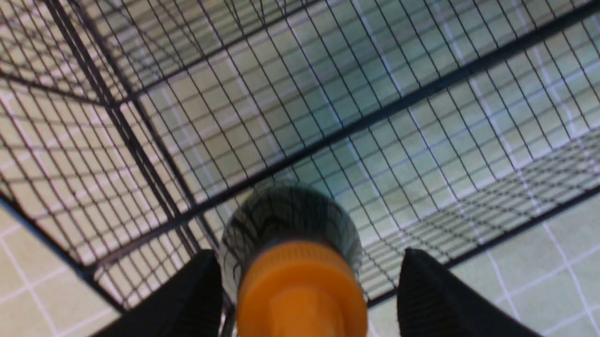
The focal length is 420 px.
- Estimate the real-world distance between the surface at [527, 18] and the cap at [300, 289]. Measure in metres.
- Measured point to point, the surface at [527, 18] and the cap at [300, 289] are 0.280 m apart.
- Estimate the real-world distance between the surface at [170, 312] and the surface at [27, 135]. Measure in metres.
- Measured point to point, the surface at [170, 312] and the surface at [27, 135] are 0.255 m apart.
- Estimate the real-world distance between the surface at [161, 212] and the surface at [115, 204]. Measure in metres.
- Measured point to point, the surface at [161, 212] and the surface at [115, 204] are 0.031 m apart.
